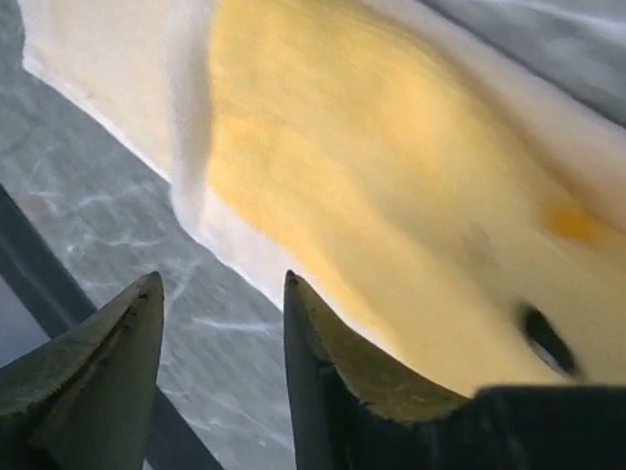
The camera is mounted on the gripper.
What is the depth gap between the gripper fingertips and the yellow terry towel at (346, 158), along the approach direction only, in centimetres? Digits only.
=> 3.4
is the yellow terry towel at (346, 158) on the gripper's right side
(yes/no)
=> Yes
